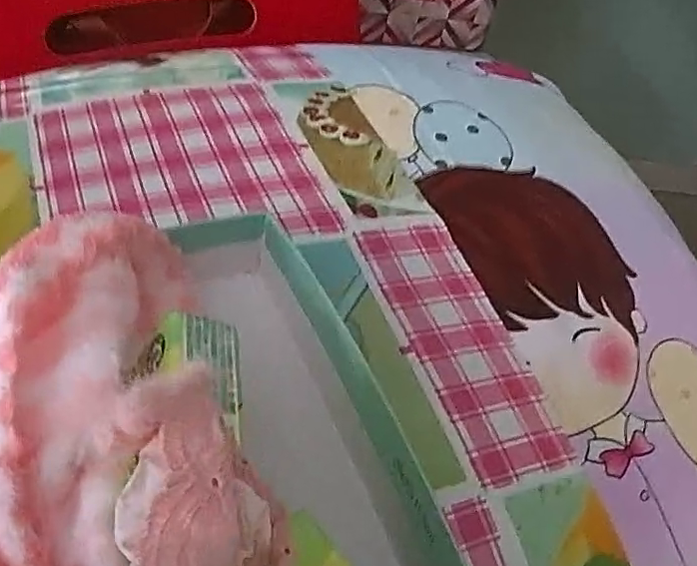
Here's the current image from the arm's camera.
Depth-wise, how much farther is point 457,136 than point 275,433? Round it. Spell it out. fourteen centimetres
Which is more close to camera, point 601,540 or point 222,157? point 601,540
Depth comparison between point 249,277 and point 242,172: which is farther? point 242,172
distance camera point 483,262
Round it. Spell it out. twenty-eight centimetres
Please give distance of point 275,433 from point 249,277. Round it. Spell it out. six centimetres
